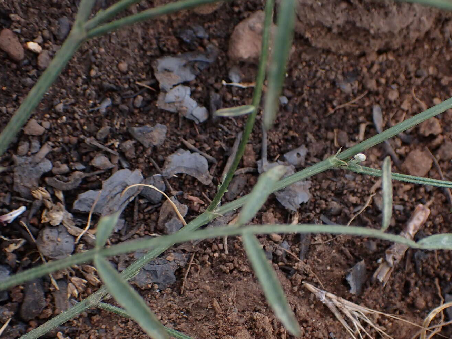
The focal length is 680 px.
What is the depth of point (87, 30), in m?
0.160
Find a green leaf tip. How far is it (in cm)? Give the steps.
Pixel: (270, 283)
Edge pixels: (245, 233), (296, 336)
Apparent span = √((296 - 245)² + (336 - 233)²) = 115 px
Actual span ≈ 2.5 cm
Distance from the camera = focal length × actual span / apparent span = 680 × 2.5 / 115 = 14.8 cm
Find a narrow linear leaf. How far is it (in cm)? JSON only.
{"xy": [279, 53], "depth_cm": 13.0}
